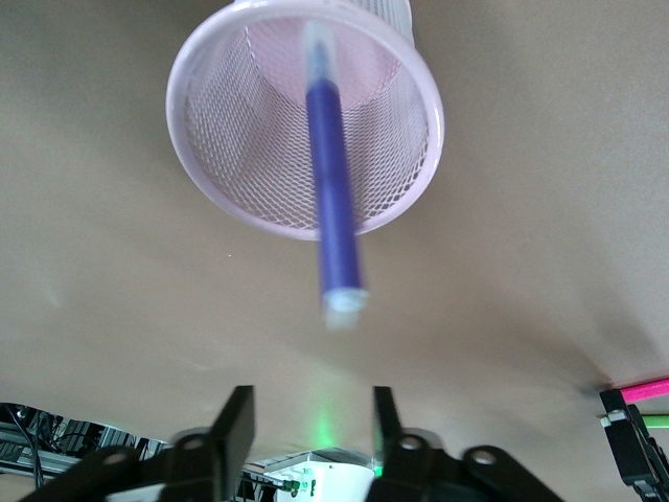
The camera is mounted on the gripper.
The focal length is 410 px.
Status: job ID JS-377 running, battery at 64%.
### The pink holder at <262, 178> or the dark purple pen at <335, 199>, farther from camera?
pink holder

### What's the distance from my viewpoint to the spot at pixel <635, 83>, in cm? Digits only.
20.7

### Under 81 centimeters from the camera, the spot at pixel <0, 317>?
yep

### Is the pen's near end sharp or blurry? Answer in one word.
Blurry

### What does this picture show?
A blue-purple pen and a pale pink mesh cup are seen on a plain light surface, with black gripper fingers and some equipment at the bottom edge.

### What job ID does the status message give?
The job ID is JS-377.

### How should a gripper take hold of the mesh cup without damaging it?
Grip its rim or side gently, since squeezing too hard could bend the thin mesh.

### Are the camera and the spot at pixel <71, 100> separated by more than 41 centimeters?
nope

